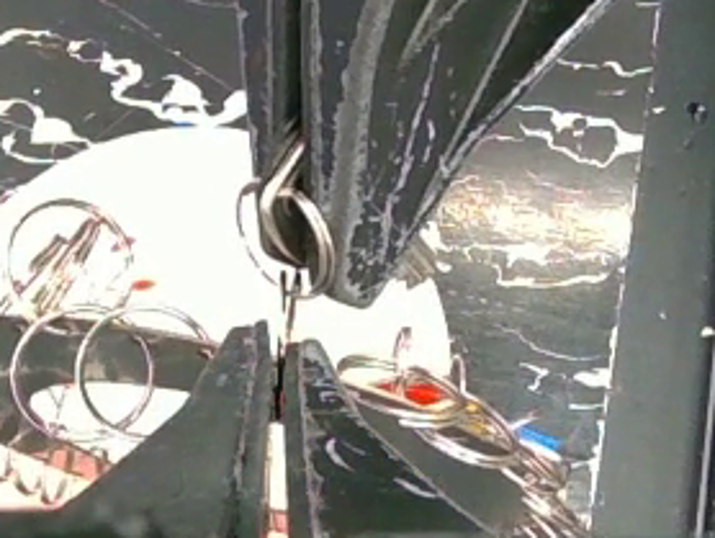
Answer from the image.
Weighing pixel 194,39 against pixel 327,178 for camera distance, the nearer is pixel 327,178.
Weighing pixel 399,523 against pixel 222,361 for camera distance, the nearer is pixel 399,523.
Weighing pixel 163,39 against pixel 204,508 for camera distance, the nearer is pixel 204,508.
Pixel 222,361 and pixel 533,392 are 282 mm apart.
A string stretched from pixel 327,178 to pixel 399,523 would measure 58 mm.
The z-distance from the camera to pixel 533,392 is 392 mm.
